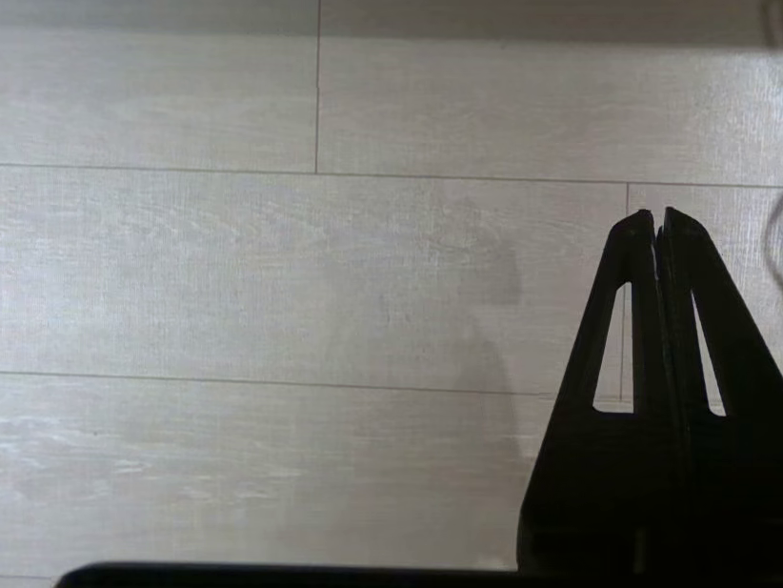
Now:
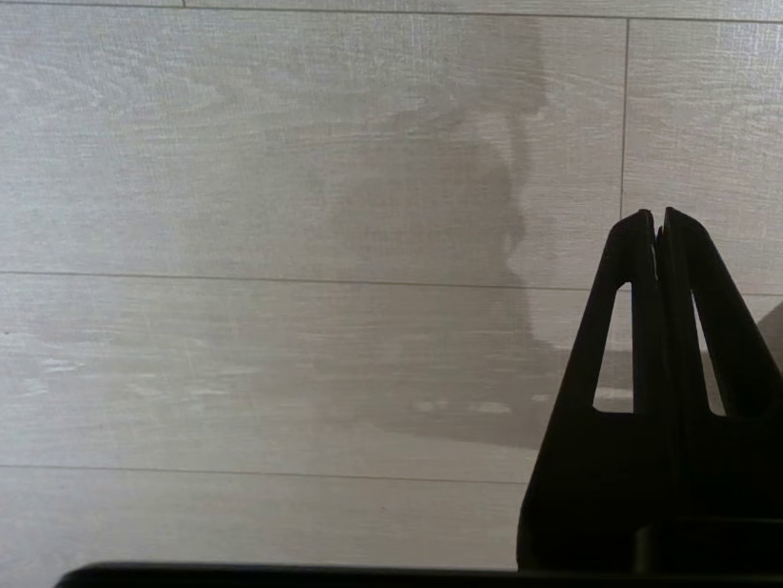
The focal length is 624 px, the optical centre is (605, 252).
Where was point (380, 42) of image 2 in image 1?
[450, 198]
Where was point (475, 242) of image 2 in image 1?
[505, 353]
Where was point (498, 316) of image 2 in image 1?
[519, 420]
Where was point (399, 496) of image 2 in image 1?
out of view
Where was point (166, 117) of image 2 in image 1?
[281, 250]
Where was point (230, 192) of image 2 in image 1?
[316, 309]
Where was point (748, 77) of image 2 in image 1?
[715, 224]
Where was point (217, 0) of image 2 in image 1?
[339, 169]
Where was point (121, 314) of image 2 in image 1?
[198, 416]
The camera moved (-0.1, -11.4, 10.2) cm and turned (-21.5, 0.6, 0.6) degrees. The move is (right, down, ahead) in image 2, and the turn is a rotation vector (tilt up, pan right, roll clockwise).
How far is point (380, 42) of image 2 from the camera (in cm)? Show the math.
Same point in image 1: (450, 198)
Lens distortion: small
With the camera's turn undone = (450, 198) rotated by (21.5, -0.6, -0.6) degrees = (423, -57)
Shift in y = -57 − 42 = -99 px
Pixels from centre = -57 − 252 = -309 px
Depth = (focal length × move down − pixels from centre × move ahead) / shift = (624 × (-11.4) − (-309) × 10.2) / (-99) = (-7113.6 − (-3151.8)) / (-99) = -3961.8 / (-99) = 40.0 cm
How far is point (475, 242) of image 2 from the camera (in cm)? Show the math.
Same point in image 1: (505, 353)
Lens distortion: small
With the camera's turn undone = (505, 353) rotated by (21.5, -0.6, -0.6) degrees = (497, 117)
Shift in y = 117 − 242 = -125 px
Pixels from centre = 117 − 252 = -135 px
Depth = (focal length × move down − pixels from centre × move ahead) / shift = (624 × (-11.4) − (-135) × 10.2) / (-125) = (-7113.6 − (-1377)) / (-125) = -5736.6 / (-125) = 45.9 cm
